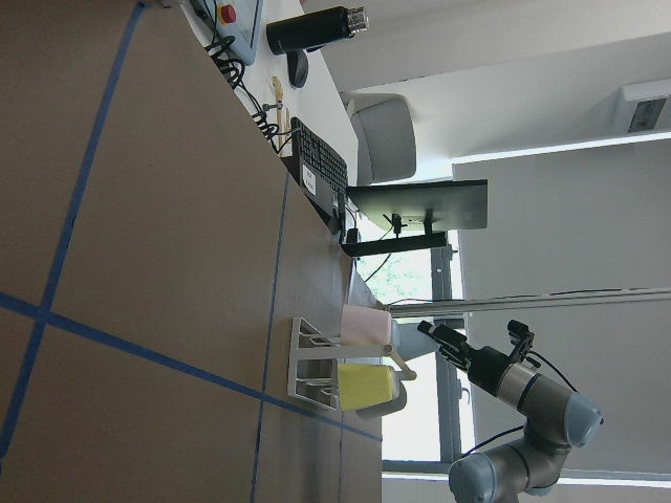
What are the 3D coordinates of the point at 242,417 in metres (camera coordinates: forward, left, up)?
(0.650, 0.124, -0.218)

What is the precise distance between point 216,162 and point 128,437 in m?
0.35

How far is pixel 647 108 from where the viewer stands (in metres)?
2.37

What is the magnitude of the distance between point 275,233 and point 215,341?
0.25 meters

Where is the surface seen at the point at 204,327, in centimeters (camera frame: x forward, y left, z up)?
(58.4, 15.7, -8.8)

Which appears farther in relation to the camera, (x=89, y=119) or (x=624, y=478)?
(x=624, y=478)

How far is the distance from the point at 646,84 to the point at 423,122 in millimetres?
1069

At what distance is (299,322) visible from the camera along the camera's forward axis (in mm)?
844

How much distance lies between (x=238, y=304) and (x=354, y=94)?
1990mm

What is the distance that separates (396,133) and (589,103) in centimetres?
98.6

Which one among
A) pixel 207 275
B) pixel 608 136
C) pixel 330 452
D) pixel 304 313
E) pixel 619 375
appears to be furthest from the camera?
pixel 608 136

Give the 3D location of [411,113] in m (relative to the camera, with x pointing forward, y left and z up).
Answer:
(2.576, -0.398, 0.744)

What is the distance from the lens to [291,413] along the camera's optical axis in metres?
0.81

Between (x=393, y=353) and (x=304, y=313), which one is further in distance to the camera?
(x=304, y=313)

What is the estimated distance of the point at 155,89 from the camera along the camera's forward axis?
1.739 ft

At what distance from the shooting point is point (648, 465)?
2164 mm

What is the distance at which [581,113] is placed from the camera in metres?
2.55

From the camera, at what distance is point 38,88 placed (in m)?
0.39

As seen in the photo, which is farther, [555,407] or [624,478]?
[624,478]

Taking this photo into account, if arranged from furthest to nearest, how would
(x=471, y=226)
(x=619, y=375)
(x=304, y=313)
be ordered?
1. (x=619, y=375)
2. (x=471, y=226)
3. (x=304, y=313)

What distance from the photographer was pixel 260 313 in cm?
72.8

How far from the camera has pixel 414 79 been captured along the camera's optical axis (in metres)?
2.35

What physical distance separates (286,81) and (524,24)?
1589mm
